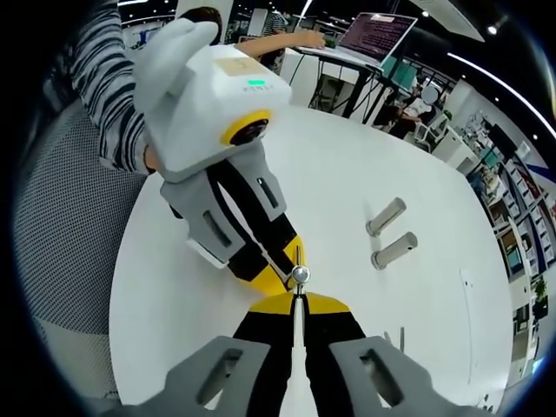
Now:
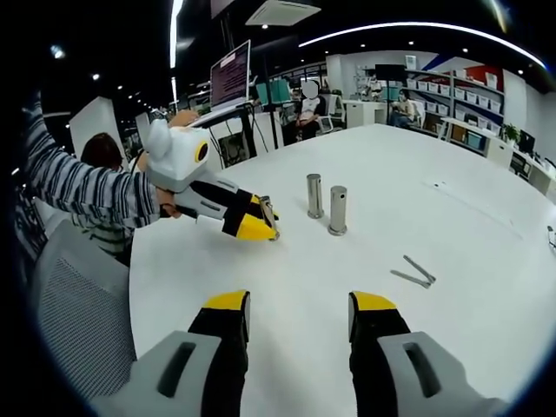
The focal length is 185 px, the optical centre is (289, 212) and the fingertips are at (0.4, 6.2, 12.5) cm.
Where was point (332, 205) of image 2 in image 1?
[395, 243]
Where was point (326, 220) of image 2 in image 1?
[377, 245]
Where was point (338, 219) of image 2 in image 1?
[387, 256]
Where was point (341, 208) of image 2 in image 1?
[398, 253]
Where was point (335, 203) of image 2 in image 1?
[398, 246]
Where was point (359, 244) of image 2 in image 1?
[386, 289]
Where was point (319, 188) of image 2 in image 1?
[395, 216]
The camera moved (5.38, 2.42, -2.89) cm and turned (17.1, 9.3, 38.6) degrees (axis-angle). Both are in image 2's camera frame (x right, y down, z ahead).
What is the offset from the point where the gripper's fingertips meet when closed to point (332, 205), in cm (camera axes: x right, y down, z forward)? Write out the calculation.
In image 1: (395, 243)
Lens distortion: too large to triangulate
Estimated depth ≈ 22.4 cm
Right of the camera ≈ 5.4 cm
Down from the camera ≈ -0.9 cm
From the fingertips = (right, down, depth) - fingertips = (5.4, -0.9, 22.4) - (0.4, 6.2, 12.5) = (5.0, -7.1, 9.9) cm
Between the fingers? no
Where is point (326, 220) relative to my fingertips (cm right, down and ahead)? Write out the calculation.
In image 1: (377, 245)
Lens distortion: too large to triangulate
Estimated depth ≈ 27.0 cm
Right of the camera = (x - centre x) · depth / focal length = (326 - 289) · 27.0 / 185 = 5.4 cm
Down from the camera = (y - centre y) · depth / focal length = (220 - 212) · 27.0 / 185 = 1.2 cm
From the fingertips = (right, down, depth) - fingertips = (5.4, 1.2, 27.0) - (0.4, 6.2, 12.5) = (5.0, -5.0, 14.5) cm
Between the fingers? no
